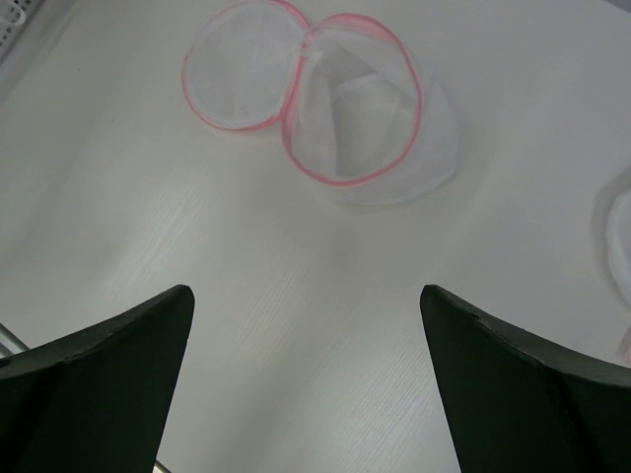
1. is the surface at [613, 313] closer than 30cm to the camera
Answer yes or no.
no
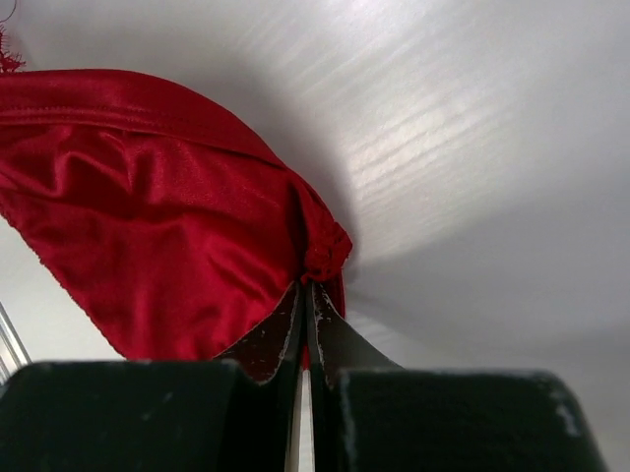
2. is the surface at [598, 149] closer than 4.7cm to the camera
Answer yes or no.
no
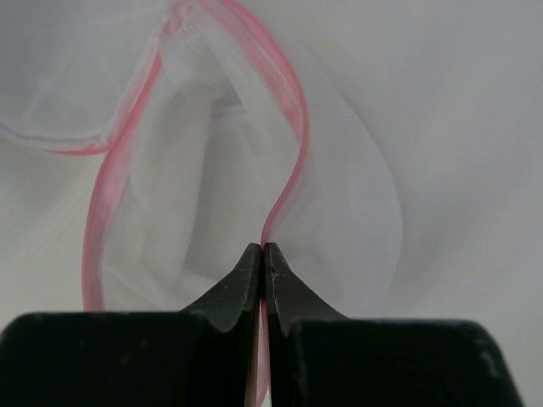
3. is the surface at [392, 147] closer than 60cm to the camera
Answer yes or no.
yes
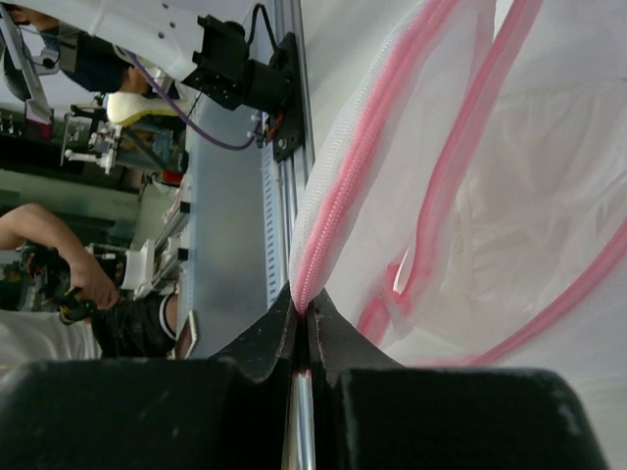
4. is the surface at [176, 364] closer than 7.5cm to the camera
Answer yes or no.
yes
